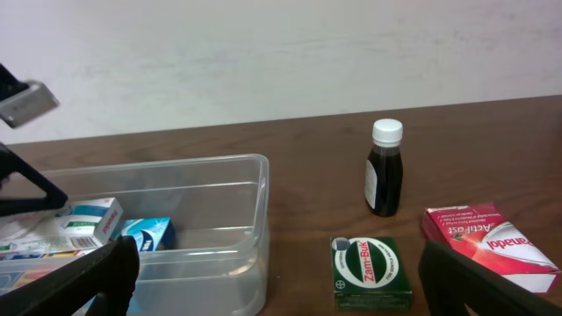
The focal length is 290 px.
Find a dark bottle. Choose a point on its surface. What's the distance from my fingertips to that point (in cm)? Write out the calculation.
Where the fingertips would meet: at (277, 261), depth ~ 9.5 cm
Dark bottle: at (383, 174), depth ~ 30.9 cm
Ahead = object depth - fingertip depth = 30.9 - 9.5 = 21.4 cm
Right of the fingertips ~ 11.4 cm
Down from the fingertips ~ -1.6 cm
Total distance = sqrt(ahead**2 + right**2 + down**2) = sqrt(21.4**2 + 11.4**2 + (-1.6)**2) = 24.3 cm
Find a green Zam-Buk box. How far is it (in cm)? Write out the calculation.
Location: (371, 286)
Edge pixels: (333, 273), (404, 273)
Apparent size = 404 - 333 = 71 px
Physical size ~ 6.0 cm
Depth = focal length * physical size / apparent size = 290 * 6.0 / 71 = 24.5 cm
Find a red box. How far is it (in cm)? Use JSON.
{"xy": [471, 227], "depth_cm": 26.6}
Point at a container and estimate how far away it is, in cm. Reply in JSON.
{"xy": [202, 279], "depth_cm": 20.4}
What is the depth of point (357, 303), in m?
0.239
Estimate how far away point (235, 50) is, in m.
0.534
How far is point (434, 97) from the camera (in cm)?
57.9
